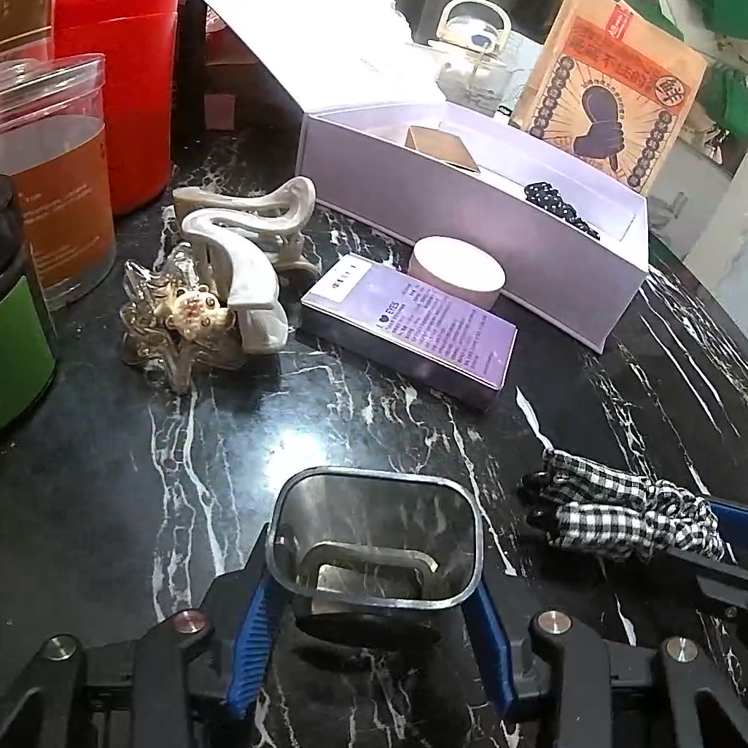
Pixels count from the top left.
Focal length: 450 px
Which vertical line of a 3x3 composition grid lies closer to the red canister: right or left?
Left.
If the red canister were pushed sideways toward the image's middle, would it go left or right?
Right.
